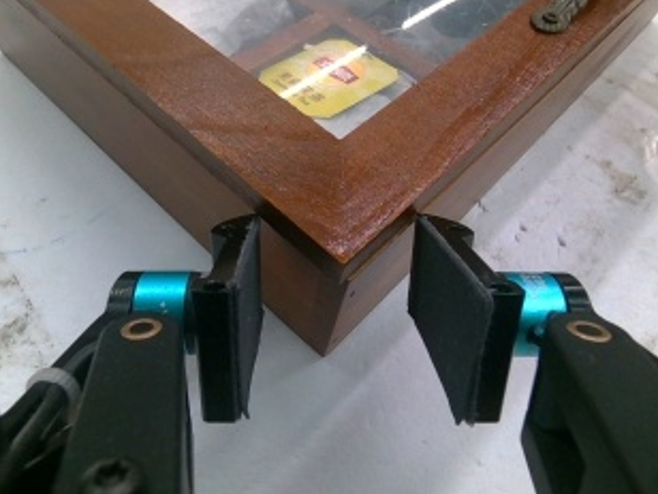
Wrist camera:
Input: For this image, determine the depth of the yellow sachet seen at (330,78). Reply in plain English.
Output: The distance from the camera to the yellow sachet seen at (330,78) is 5.0 inches.
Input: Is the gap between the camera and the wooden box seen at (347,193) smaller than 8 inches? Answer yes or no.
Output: Yes.
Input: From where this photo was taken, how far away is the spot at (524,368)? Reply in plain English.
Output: From where the picture was taken, the spot at (524,368) is about 5.4 inches away.
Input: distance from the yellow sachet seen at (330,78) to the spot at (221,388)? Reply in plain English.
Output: The spot at (221,388) lies at a distance from the yellow sachet seen at (330,78) of about 3.5 inches.
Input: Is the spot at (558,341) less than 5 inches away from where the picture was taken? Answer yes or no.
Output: Yes.
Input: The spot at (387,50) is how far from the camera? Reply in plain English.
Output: The spot at (387,50) appears at a camera distance of 5.4 inches.
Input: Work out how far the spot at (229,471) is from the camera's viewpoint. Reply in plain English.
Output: The distance from the camera to the spot at (229,471) is 4.7 inches.
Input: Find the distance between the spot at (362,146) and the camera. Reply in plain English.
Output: The picture puts the spot at (362,146) at a depth of 4.4 inches.
